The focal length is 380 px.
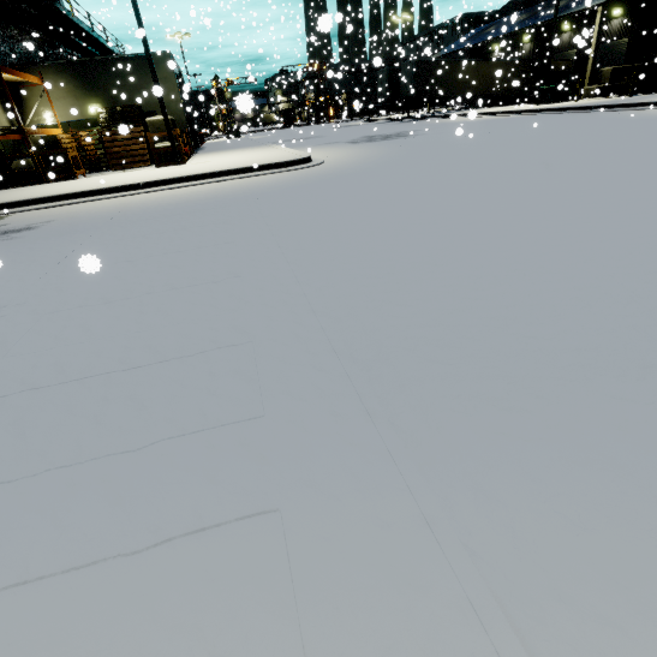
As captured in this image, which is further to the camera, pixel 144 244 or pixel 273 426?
pixel 144 244

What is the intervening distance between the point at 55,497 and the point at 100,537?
1.24ft

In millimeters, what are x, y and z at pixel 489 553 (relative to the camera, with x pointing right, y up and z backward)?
(545, -761, -1323)

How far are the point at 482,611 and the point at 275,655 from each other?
62cm

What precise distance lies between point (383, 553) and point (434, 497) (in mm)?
309

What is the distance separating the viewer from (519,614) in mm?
1161

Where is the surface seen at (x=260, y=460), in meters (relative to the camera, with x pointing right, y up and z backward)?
(-0.32, -0.60, -1.77)

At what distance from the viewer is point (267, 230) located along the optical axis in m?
5.57

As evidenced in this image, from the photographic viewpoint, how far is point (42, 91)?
61.4 ft

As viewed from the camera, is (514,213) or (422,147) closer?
(514,213)

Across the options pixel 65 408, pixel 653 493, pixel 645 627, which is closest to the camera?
pixel 645 627

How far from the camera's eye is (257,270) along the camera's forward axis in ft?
13.2

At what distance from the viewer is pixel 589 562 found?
49.7 inches

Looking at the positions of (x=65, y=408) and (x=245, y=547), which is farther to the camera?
(x=65, y=408)

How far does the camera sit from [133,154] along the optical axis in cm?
1886

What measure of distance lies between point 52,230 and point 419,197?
706cm

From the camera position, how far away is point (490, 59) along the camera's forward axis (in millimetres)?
32743

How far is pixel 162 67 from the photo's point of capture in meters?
19.8

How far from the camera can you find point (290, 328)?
2851 millimetres

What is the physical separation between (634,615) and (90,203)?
12.4m

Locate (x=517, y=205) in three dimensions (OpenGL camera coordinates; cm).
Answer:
(252, 165, -518)

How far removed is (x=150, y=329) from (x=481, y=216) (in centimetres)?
406

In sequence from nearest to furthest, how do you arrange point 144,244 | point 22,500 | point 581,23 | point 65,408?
point 22,500
point 65,408
point 144,244
point 581,23
